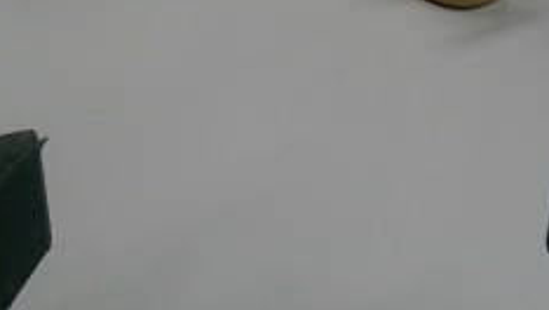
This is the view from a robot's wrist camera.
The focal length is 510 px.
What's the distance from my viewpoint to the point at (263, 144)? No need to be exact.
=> Approximately 24 cm.
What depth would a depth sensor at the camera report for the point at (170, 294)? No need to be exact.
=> 17 cm, roughly.
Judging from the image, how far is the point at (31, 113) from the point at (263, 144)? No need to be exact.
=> About 11 cm, straight-line.
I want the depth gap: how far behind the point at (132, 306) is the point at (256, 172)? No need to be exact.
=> Something like 6 cm.
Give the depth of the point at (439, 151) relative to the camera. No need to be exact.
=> I'd estimate 25 cm.
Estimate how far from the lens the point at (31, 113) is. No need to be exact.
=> Depth: 24 cm.
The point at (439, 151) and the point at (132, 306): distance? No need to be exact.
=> About 16 cm apart.
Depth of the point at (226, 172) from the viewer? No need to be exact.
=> Looks like 22 cm.
